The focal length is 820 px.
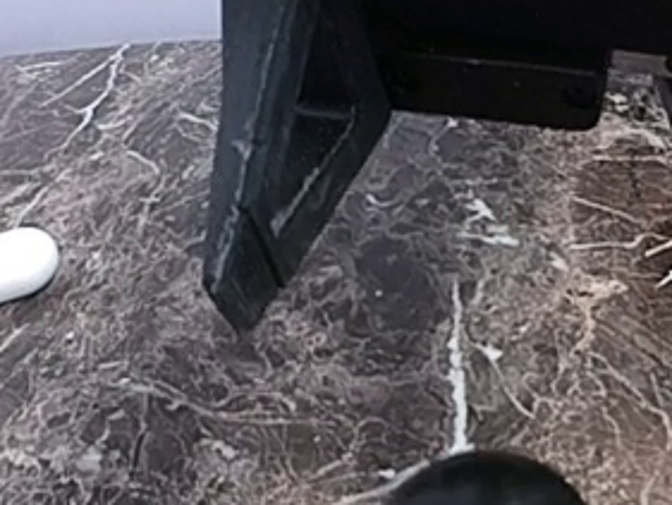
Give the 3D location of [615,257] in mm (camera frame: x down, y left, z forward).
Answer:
(2, -125, 352)

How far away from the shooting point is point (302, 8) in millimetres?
136

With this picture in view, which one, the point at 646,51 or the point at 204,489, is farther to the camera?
the point at 204,489

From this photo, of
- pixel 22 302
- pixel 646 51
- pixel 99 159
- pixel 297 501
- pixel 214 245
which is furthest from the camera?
pixel 99 159

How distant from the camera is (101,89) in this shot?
0.58 metres

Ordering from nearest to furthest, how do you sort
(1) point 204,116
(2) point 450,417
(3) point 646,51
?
(3) point 646,51 → (2) point 450,417 → (1) point 204,116

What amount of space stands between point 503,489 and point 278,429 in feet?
0.73

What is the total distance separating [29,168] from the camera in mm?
487

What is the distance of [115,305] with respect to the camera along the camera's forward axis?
1.187ft

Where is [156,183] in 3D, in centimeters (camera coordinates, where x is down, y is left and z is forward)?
(-3.8, 10.0, 45.1)

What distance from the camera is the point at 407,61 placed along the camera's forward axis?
0.573 ft

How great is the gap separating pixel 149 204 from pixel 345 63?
290 millimetres

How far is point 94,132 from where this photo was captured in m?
0.52

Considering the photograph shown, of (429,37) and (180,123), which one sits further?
(180,123)

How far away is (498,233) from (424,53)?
0.708 feet

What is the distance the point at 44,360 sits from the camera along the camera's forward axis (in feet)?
1.10

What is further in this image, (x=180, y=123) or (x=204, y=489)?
(x=180, y=123)

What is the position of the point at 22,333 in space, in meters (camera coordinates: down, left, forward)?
(0.035, 0.142, 0.353)

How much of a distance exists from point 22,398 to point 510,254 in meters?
0.22

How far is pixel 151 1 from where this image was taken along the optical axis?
0.71 meters

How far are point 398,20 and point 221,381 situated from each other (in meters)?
0.18

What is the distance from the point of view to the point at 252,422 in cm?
29.5

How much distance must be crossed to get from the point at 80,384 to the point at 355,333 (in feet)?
0.38
